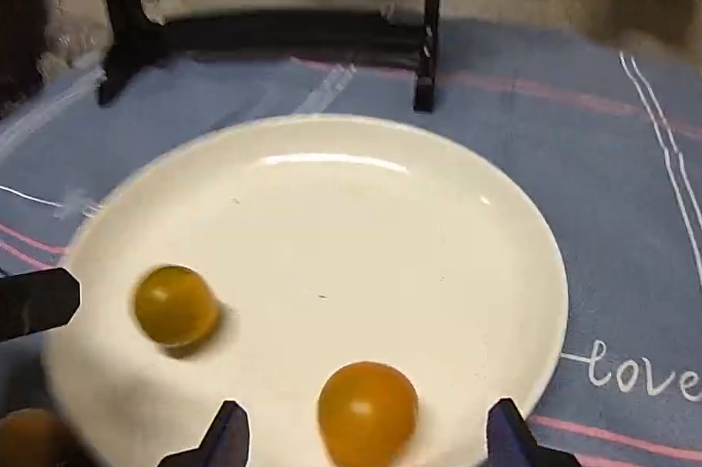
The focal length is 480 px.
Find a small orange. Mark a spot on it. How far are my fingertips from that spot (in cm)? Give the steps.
Where the fingertips would meet: pixel (374, 419), depth ≈ 12.9 cm
Small orange: pixel (366, 406), depth ≈ 16.1 cm
Ahead = object depth − fingertip depth = 16.1 − 12.9 = 3.2 cm
Right of the fingertips ≈ -0.3 cm
Down from the fingertips ≈ 0.4 cm
Straight-line distance = √(ahead² + right² + down²) = √(3.2² + (-0.3)² + 0.4²) = 3.2 cm
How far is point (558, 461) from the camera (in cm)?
9.0
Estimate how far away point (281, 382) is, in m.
0.206
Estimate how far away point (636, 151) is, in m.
0.328
